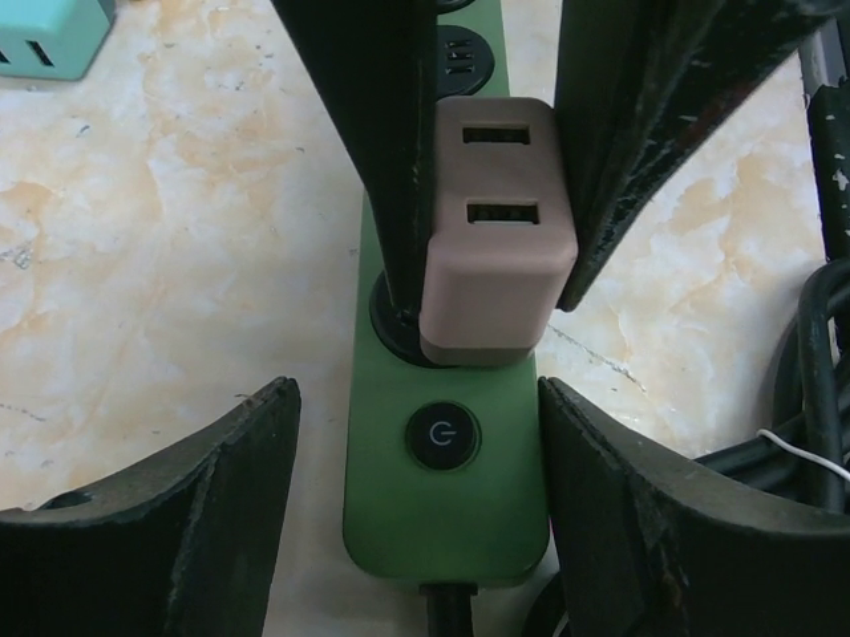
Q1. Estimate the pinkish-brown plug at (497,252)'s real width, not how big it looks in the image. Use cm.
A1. 2.4

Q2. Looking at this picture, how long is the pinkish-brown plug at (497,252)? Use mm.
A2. 55

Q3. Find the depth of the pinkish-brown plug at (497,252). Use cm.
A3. 9.5

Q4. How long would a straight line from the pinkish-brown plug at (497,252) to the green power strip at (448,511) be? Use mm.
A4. 56

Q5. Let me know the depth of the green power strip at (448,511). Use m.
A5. 0.118

